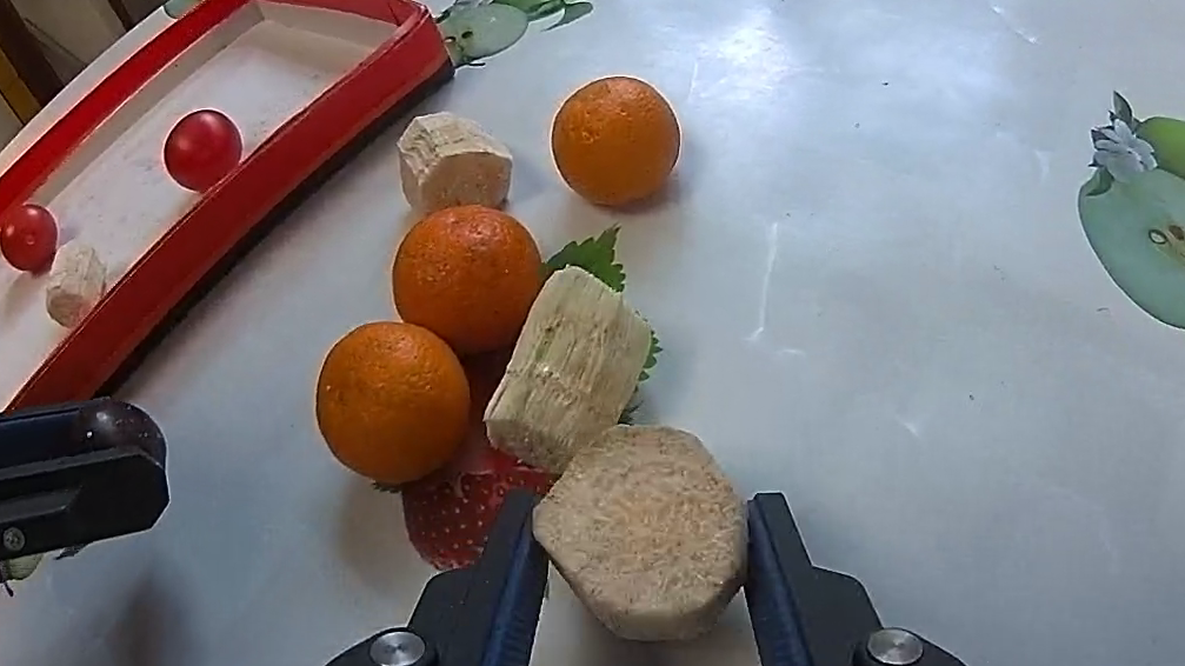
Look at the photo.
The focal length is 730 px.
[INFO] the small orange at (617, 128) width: 3.3 centimetres
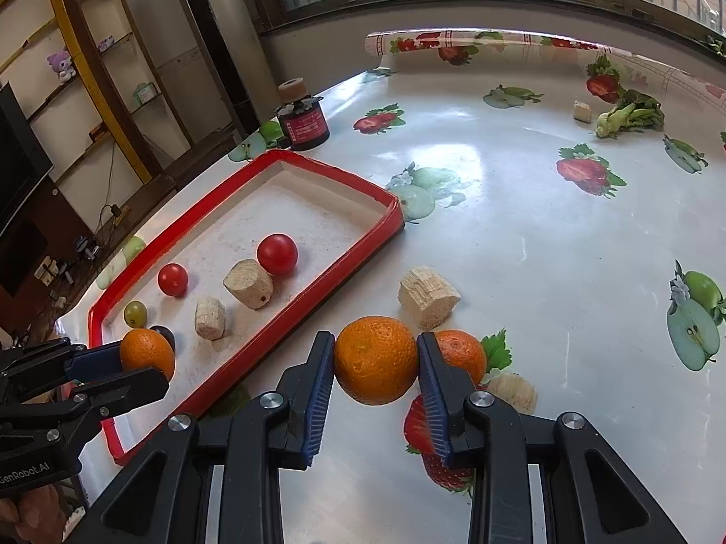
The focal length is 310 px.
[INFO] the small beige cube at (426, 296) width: 3.7 centimetres
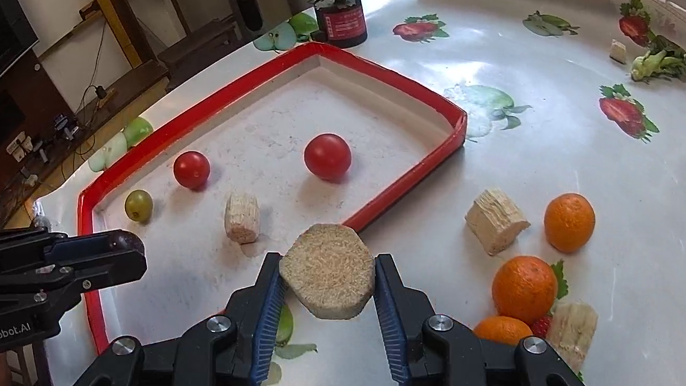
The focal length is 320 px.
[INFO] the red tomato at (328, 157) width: 3.2 centimetres
